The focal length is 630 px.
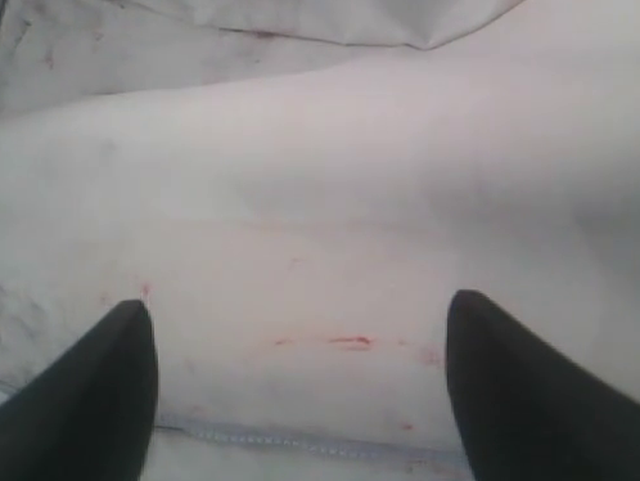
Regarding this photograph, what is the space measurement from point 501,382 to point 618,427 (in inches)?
0.81

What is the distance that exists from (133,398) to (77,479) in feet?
0.08

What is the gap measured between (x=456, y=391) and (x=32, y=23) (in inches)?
10.59

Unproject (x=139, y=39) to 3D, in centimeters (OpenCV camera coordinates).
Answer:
(-8.6, -9.5, 29.1)

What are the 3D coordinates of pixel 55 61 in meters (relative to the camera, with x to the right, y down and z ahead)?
(-0.125, -0.084, 0.288)

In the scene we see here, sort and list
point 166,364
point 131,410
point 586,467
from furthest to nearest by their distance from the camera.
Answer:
point 166,364
point 131,410
point 586,467

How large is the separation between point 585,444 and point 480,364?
0.03 m

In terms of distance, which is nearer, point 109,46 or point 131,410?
point 131,410

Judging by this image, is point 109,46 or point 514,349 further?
point 109,46

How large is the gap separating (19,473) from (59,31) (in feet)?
0.89

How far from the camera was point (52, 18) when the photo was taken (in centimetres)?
29.2

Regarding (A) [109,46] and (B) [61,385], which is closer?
(B) [61,385]

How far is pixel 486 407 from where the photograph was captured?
103 millimetres

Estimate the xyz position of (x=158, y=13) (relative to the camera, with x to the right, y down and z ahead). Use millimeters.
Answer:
(-77, -108, 293)

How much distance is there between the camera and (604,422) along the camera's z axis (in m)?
0.08

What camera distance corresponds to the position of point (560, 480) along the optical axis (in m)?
0.08

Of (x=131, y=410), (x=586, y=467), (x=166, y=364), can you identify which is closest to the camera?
(x=586, y=467)

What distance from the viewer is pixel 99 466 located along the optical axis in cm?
9.3

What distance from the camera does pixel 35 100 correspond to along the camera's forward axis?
0.28 metres

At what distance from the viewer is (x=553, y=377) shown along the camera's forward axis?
0.09 meters

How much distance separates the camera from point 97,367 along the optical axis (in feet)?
0.30

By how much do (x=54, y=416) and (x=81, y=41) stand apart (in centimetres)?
25.4

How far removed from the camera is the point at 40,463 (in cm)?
7.2
